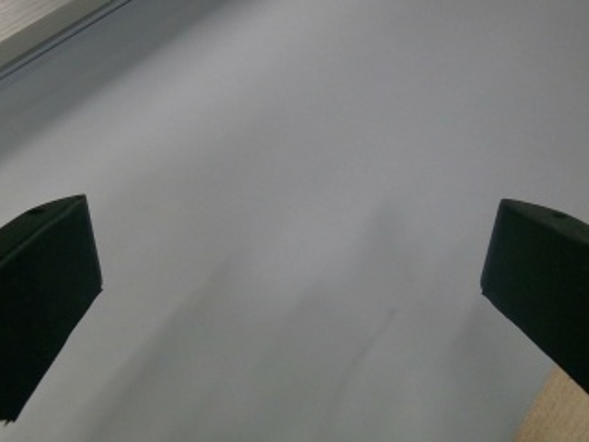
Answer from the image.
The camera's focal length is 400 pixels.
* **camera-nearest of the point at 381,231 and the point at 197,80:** The point at 381,231.
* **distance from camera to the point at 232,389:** 12 cm.
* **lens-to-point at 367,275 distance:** 14 cm.
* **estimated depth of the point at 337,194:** 15 cm.
